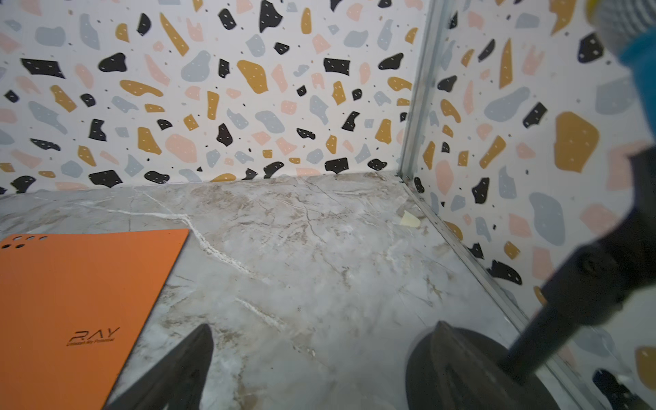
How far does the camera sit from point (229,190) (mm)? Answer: ~451 millimetres
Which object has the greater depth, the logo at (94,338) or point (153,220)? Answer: point (153,220)
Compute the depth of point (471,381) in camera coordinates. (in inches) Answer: ~2.8 inches
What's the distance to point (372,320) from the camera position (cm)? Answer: ~24.5 centimetres
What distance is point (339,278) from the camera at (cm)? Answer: ~28.7 centimetres
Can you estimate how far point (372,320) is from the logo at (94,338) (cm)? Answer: ~28.0 centimetres
